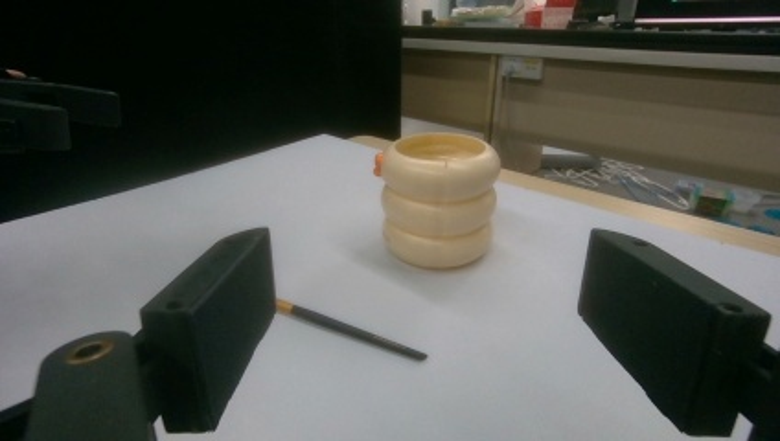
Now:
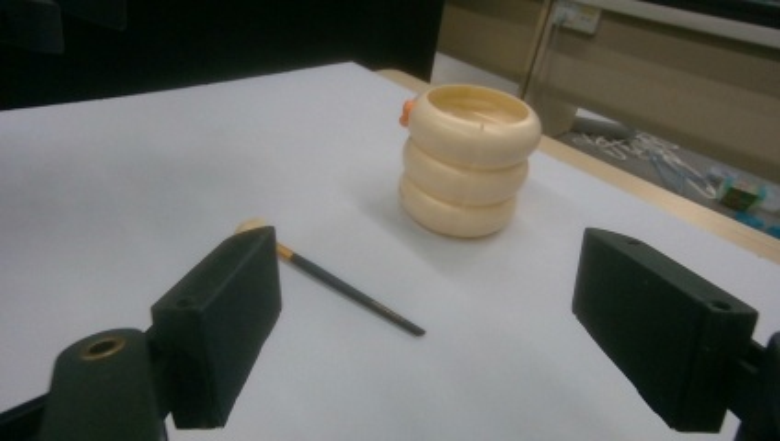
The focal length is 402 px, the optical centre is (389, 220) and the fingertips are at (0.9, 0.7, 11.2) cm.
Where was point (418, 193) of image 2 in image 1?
[400, 234]
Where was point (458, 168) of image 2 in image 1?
[432, 203]
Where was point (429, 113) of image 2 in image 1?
[398, 159]
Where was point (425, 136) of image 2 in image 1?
[398, 181]
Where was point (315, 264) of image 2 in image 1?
[314, 311]
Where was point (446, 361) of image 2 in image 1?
[450, 379]
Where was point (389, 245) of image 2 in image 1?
[381, 285]
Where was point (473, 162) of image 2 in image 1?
[444, 196]
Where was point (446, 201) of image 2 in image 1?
[426, 236]
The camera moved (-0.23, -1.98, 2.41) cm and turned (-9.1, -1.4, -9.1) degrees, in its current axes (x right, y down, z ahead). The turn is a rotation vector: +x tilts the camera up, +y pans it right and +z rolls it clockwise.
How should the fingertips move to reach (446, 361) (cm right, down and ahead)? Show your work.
Match in image 1: (450, 379)
Lens distortion: small
Corrected for the turn = (450, 379) rotated by (9.1, 1.4, 9.1) degrees = (437, 317)
Shift in y = 317 − 361 = -44 px
Pixels from centre = 317 − 220 = 97 px
Depth = (focal length × move down − pixels from centre × move ahead) / shift = (402 × (-1.98) − 97 × 2.41) / (-44) = (-795.96 − 233.77) / (-44) = -1029.73 / (-44) = 23.4 cm
Right of the camera = (x − centre x) × depth / focal length = (446 − 389) × 23.4 / 402 = 3.3 cm
Down from the camera = (y − centre y) × depth / focal length = (361 − 220) × 23.4 / 402 = 8.2 cm
Offset = (right, down, depth) − fingertips = (3.3, 8.2, 23.4) − (0.9, 0.7, 11.2) = (2.4, 7.5, 12.2) cm
Between the fingers? no
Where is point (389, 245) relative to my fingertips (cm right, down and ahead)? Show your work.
Match in image 1: (381, 285)
Lens distortion: small
Corrected for the turn = (381, 285) rotated by (9.1, 1.4, 9.1) degrees = (386, 220)
Shift in y = 220 − 245 = -25 px
Pixels from centre = 220 − 220 = 0 px
Depth = (focal length × move down − pixels from centre × move ahead) / shift = (402 × (-1.98) − 0 × 2.41) / (-25) = (-795.96 − 0) / (-25) = -795.96 / (-25) = 31.8 cm
Right of the camera = (x − centre x) × depth / focal length = (389 − 389) × 31.8 / 402 = 0.0 cm
Down from the camera = (y − centre y) × depth / focal length = (245 − 220) × 31.8 / 402 = 2.0 cm
Offset = (right, down, depth) − fingertips = (0.0, 2.0, 31.8) − (0.9, 0.7, 11.2) = (-0.9, 1.3, 20.6) cm
Between the fingers? no
